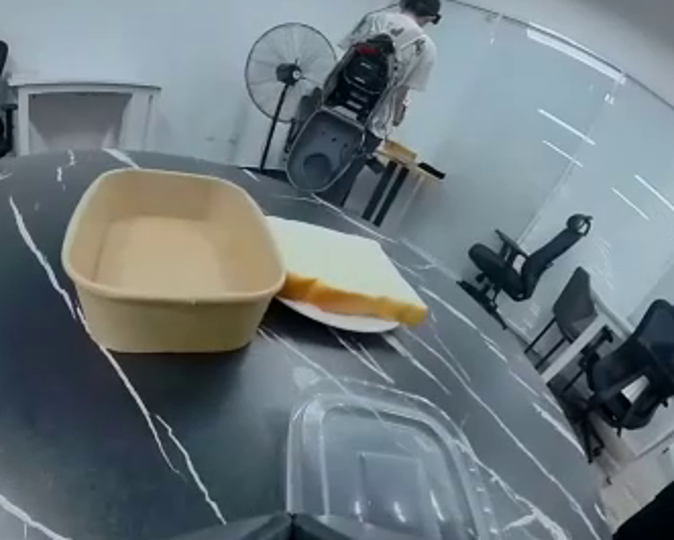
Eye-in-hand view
[request] How far is the tan tub at (165, 257) from where the picture was taken? No need to be exact. Say it as you would aloud.
[reply] Eight inches
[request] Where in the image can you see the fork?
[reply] Not visible
